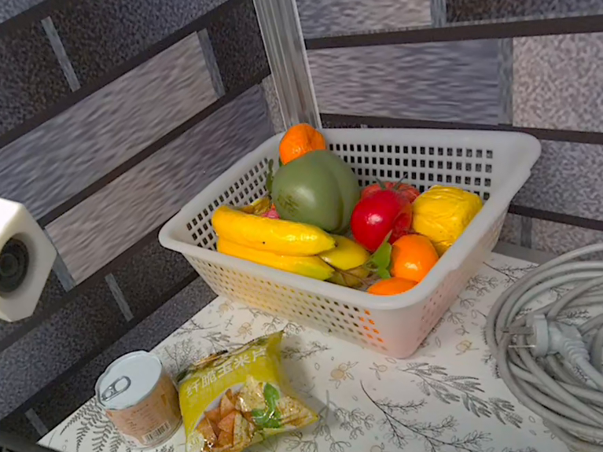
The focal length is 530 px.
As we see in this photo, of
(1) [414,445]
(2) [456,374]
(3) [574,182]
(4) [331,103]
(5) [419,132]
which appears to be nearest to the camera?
(1) [414,445]

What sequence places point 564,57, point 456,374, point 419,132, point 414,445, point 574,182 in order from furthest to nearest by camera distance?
point 419,132 → point 574,182 → point 564,57 → point 456,374 → point 414,445

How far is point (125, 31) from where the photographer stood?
1.968 ft

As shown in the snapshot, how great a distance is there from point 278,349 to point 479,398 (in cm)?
18.6

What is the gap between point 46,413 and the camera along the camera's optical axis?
1.970ft

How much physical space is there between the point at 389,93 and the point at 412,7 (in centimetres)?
9.6

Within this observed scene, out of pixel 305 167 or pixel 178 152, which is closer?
pixel 305 167

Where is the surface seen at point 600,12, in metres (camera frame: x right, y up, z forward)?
(0.230, 0.154, 0.521)

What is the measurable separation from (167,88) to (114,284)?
0.770 feet

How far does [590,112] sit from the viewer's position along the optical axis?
559 millimetres

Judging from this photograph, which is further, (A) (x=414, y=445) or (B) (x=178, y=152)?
(B) (x=178, y=152)

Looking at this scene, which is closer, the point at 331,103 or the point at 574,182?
the point at 574,182

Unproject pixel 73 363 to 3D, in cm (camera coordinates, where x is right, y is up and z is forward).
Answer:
(-29.0, -16.2, 61.6)

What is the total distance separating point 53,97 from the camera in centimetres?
55.0

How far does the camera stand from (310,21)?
72.7 centimetres

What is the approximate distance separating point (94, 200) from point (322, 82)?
340mm

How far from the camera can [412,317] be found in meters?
0.485

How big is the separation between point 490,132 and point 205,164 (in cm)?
32.9

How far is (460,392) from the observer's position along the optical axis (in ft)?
1.607

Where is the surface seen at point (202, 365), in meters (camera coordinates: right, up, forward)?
(-0.103, -0.136, 0.529)

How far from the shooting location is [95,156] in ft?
1.960

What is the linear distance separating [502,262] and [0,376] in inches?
22.63

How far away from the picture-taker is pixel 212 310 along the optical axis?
2.200 feet
